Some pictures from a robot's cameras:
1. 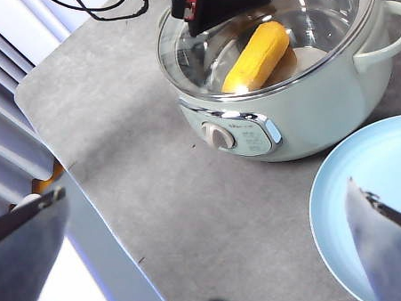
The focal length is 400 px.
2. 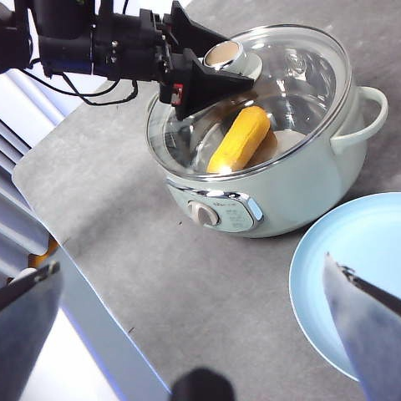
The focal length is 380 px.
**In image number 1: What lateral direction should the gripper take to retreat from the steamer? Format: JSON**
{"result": "left"}

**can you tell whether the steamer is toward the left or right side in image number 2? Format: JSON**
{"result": "right"}

